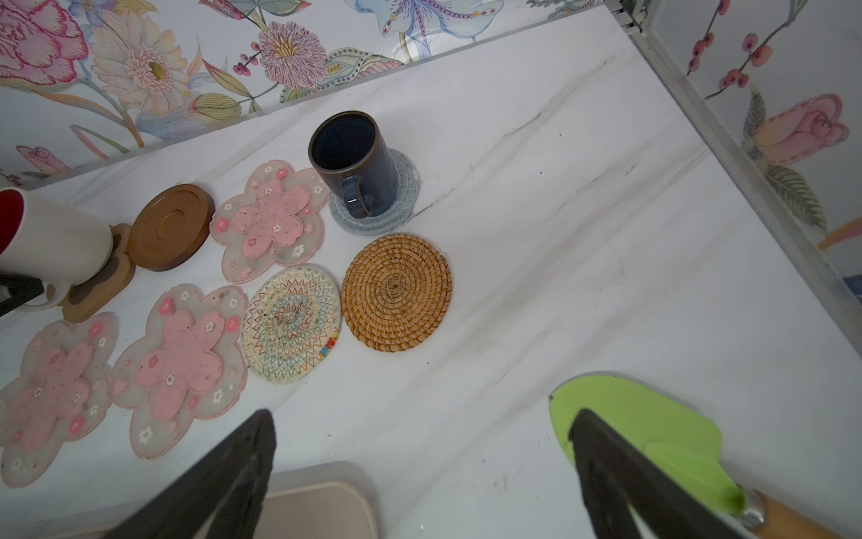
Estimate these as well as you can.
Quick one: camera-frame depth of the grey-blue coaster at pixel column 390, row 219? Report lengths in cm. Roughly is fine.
31 centimetres
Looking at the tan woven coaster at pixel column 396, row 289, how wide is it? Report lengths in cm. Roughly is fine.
10 centimetres
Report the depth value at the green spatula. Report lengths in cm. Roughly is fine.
20 centimetres
